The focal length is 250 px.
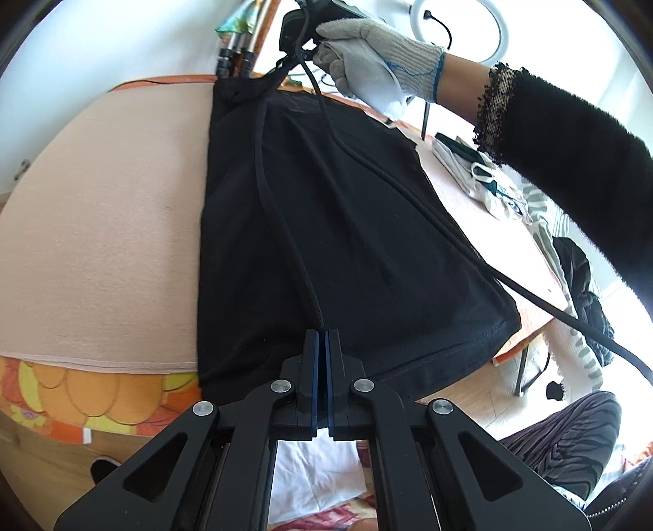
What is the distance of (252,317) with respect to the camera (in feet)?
0.462

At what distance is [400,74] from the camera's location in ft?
0.589

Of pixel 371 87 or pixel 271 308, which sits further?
pixel 371 87

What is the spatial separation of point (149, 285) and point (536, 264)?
2.359ft

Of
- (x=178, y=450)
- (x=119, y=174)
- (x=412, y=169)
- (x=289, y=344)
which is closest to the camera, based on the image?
(x=178, y=450)

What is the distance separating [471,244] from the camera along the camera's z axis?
29.0cm

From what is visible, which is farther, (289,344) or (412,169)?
(412,169)

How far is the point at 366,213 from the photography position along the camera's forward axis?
0.785ft

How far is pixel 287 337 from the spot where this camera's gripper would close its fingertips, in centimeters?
2.0

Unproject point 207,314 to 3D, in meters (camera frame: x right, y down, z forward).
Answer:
(-0.068, 0.026, 0.138)

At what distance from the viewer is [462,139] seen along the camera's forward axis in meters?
0.474

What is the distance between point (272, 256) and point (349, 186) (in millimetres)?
135

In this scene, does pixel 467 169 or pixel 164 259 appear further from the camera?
pixel 467 169

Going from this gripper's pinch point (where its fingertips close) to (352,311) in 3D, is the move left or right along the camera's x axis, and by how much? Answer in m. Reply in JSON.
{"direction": "right", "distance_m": 0.022}

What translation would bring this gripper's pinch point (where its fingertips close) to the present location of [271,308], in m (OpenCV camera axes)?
(-0.029, -0.013, 0.014)

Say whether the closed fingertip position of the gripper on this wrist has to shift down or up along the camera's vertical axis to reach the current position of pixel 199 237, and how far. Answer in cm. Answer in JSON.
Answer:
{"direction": "up", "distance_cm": 6.0}

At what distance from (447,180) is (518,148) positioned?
1.068ft

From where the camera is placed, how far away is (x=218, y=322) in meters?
0.136

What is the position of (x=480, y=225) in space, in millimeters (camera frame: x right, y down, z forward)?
(284, -82, 378)

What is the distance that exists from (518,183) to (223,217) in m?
1.032

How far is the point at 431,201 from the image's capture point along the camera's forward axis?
1.051 feet

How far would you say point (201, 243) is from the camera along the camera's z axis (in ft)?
0.553

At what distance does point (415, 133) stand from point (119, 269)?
713 mm

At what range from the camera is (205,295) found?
0.144 metres

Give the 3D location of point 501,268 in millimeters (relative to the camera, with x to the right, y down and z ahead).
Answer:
(285, -4, 323)

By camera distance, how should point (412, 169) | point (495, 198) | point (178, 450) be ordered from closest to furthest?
point (178, 450), point (412, 169), point (495, 198)

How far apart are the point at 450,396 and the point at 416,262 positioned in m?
0.601
